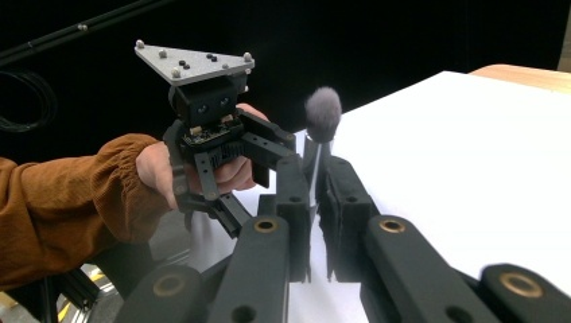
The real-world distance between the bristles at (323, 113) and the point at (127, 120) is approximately 87.0 centimetres.
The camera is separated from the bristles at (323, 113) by 7.9 centimetres.
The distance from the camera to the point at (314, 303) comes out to 23.5 centimetres.
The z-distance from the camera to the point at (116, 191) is 31.0 centimetres.
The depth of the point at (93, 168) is 31.1 centimetres.
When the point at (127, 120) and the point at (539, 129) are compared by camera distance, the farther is the point at (127, 120).
